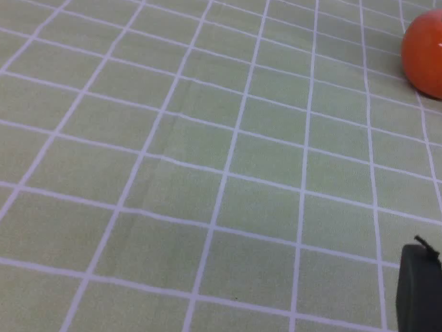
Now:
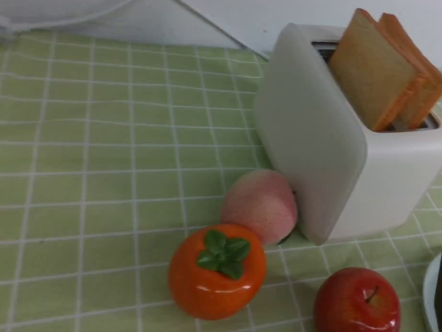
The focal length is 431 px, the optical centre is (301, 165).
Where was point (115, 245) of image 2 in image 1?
[344, 26]
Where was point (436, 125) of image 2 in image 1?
out of view
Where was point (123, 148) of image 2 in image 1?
out of view
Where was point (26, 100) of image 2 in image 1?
out of view
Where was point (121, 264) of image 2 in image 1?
[350, 38]
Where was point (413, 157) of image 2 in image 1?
out of view
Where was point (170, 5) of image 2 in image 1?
out of view
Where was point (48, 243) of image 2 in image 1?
[289, 5]
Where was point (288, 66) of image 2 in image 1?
out of view
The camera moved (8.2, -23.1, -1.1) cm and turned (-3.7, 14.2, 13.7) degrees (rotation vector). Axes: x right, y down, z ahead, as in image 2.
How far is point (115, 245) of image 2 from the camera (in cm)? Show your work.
Match in image 1: (344, 26)
Lens distortion: small
Corrected for the turn = (344, 26) rotated by (3.7, -14.2, -13.7) degrees = (198, -1)
Parallax in y = -1 − 245 = -246 px
Pixels from centre = -1 − 165 = -166 px
Depth = (focal length × move down − pixels from centre × move ahead) ÷ parallax = (431 × (-23.1) − (-166) × (-1.1)) ÷ (-246) = (-9956.1 − 182.6) ÷ (-246) = -10138.7 ÷ (-246) = 41.2 cm
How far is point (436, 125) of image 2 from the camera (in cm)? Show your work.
Match in image 1: out of view, so can't triangulate
Depth by eye ≈ 42.1 cm
